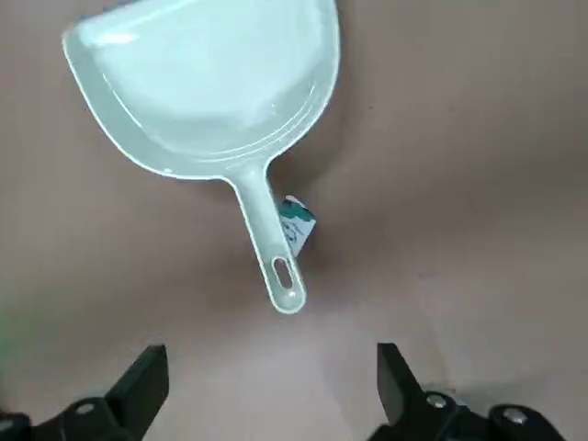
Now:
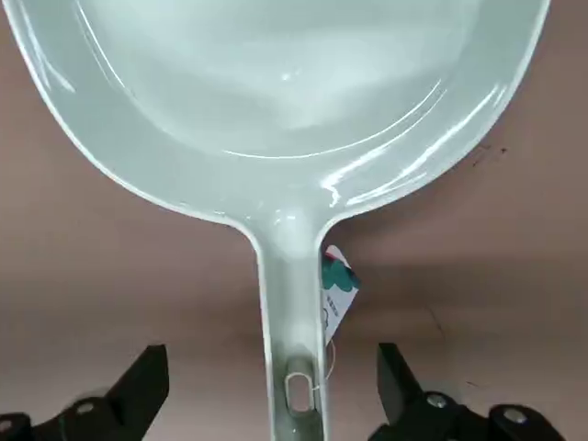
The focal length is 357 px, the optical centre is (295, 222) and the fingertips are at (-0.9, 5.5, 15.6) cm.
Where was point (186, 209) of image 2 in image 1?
[188, 176]
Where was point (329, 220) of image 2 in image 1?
[269, 157]
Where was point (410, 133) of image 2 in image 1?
[306, 116]
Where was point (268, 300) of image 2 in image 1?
[247, 216]
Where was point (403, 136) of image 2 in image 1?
[303, 119]
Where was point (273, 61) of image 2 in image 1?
[224, 95]
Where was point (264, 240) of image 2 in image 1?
[236, 180]
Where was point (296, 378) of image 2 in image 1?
[277, 261]
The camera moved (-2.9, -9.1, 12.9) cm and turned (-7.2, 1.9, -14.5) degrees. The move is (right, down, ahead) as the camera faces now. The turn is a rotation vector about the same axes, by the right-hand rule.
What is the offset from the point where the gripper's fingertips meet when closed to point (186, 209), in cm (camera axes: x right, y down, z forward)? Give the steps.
Match in image 1: (188, 176)
Lens distortion: small
Without the rotation = (188, 176) rotated by (7.2, -1.9, 14.5) degrees = (193, 101)
Shift in y = 101 - 209 = -108 px
Pixels from centre = 101 - 222 = -121 px
Depth = (focal length * move down - pixels from centre * move ahead) / shift = (357 * (-9.1) - (-121) * 12.9) / (-108) = (-3248.7 - (-1560.9)) / (-108) = -1687.8 / (-108) = 15.6 cm
Right of the camera = (x - centre x) * depth / focal length = (186 - 295) * 15.6 / 357 = -4.8 cm
Down from the camera = (y - centre y) * depth / focal length = (209 - 222) * 15.6 / 357 = -0.6 cm
Offset = (right, down, depth) - fingertips = (-4.8, -0.6, 15.6) - (-0.9, 5.5, 15.6) = (-3.9, -6.1, 0.0) cm
Between the fingers? no
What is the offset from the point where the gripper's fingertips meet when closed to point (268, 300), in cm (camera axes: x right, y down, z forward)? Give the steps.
Match in image 1: (247, 216)
Lens distortion: small
Without the rotation = (247, 216) rotated by (7.2, -1.9, 14.5) degrees = (243, 158)
Shift in y = 158 - 300 = -142 px
Pixels from centre = 158 - 222 = -64 px
Depth = (focal length * move down - pixels from centre * move ahead) / shift = (357 * (-9.1) - (-64) * 12.9) / (-142) = (-3248.7 - (-825.6)) / (-142) = -2423.1 / (-142) = 17.1 cm
Right of the camera = (x - centre x) * depth / focal length = (268 - 295) * 17.1 / 357 = -1.3 cm
Down from the camera = (y - centre y) * depth / focal length = (300 - 222) * 17.1 / 357 = 3.7 cm
Offset = (right, down, depth) - fingertips = (-1.3, 3.7, 17.1) - (-0.9, 5.5, 15.6) = (-0.4, -1.8, 1.5) cm
Between the fingers? no
